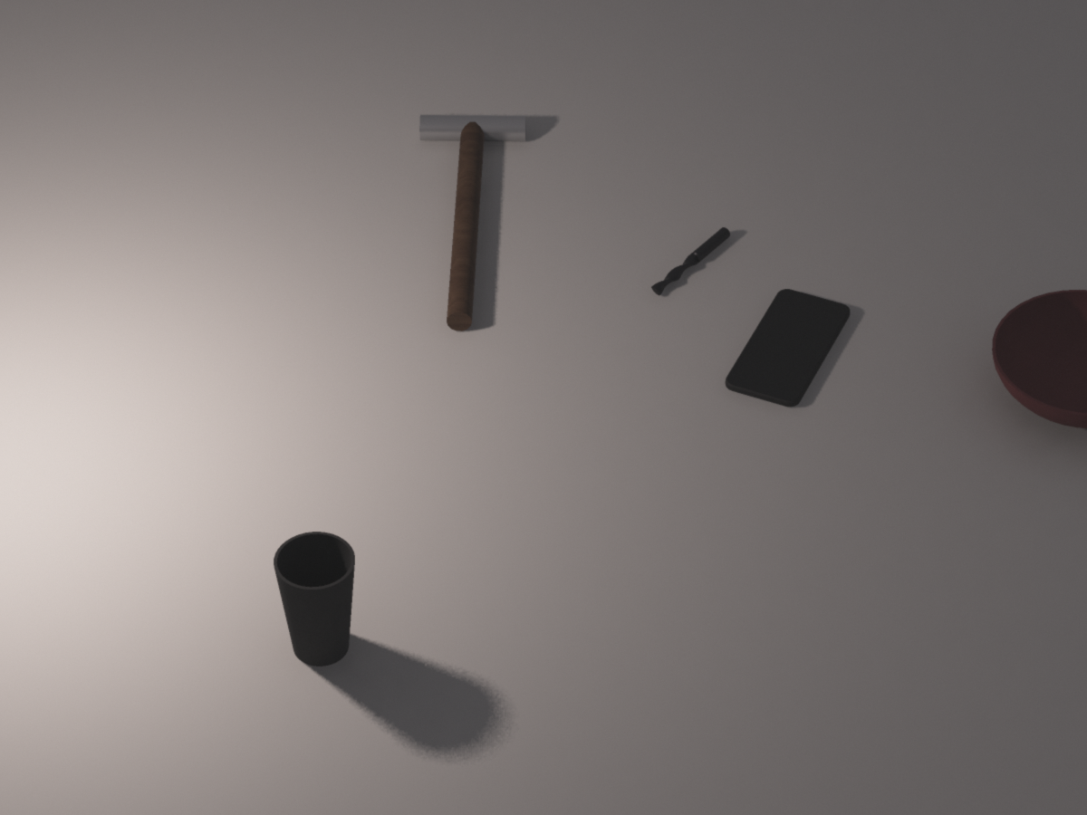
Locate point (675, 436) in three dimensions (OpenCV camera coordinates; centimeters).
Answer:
(12.5, 2.7, 322.7)

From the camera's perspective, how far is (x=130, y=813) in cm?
288.8

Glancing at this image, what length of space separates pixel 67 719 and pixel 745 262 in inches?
34.18

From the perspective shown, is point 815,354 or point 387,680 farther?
point 815,354

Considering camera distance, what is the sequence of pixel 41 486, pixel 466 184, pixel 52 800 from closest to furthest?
1. pixel 52 800
2. pixel 41 486
3. pixel 466 184

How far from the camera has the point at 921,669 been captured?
3002 mm

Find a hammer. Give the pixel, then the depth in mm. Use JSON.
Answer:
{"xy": [467, 196], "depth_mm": 3456}

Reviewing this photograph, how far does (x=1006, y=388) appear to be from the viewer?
3225 millimetres

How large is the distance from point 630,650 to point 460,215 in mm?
604

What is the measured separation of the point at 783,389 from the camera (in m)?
3.262

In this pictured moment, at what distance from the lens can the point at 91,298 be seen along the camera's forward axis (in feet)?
11.101

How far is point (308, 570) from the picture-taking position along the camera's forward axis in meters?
3.004

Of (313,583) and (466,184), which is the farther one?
(466,184)

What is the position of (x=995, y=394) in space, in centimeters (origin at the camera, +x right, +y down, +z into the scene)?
(43.3, -1.3, 326.6)

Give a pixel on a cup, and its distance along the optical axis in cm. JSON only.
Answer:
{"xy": [316, 595], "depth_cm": 293.7}

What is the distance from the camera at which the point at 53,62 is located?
12.046ft

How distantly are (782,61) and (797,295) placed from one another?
15.61 inches

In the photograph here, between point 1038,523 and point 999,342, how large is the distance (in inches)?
8.42

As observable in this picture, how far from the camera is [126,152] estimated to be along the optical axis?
139.97 inches
